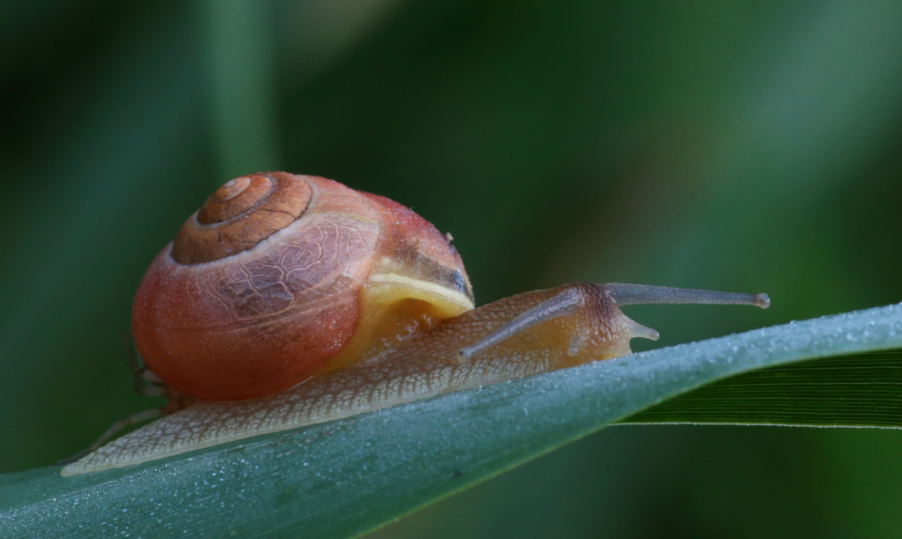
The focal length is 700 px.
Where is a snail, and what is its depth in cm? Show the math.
Pixel: (336, 318)
Edges: (136, 334), (764, 297)
Size in pixels = sqrt((764 - 136)**2 + (334 - 297)**2) = 629 px
Physical size ~ 3.6 cm
Distance from the camera = focal length * physical size / size in pixels = 700 * 3.6 / 629 = 4.0 cm
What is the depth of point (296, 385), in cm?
4.1
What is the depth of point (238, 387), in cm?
4.0
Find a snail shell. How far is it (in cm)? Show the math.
Pixel: (286, 286)
Edges: (132, 326), (448, 242)
Size in pixels = sqrt((448 - 132)**2 + (326 - 242)**2) = 327 px
Physical size ~ 1.9 cm
Distance from the camera = focal length * physical size / size in pixels = 700 * 1.9 / 327 = 4.1 cm
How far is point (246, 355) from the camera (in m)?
0.039
